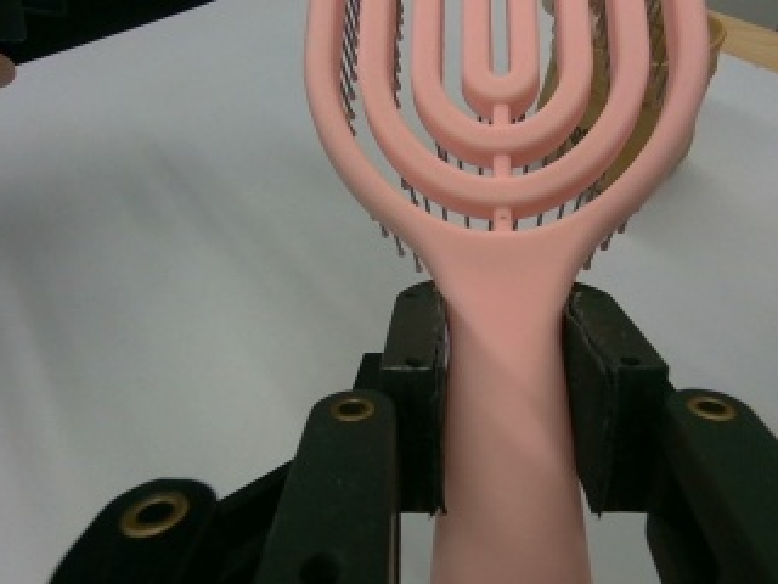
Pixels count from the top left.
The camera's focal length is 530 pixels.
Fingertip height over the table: 10 cm
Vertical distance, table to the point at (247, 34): 0 cm
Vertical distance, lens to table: 19 cm
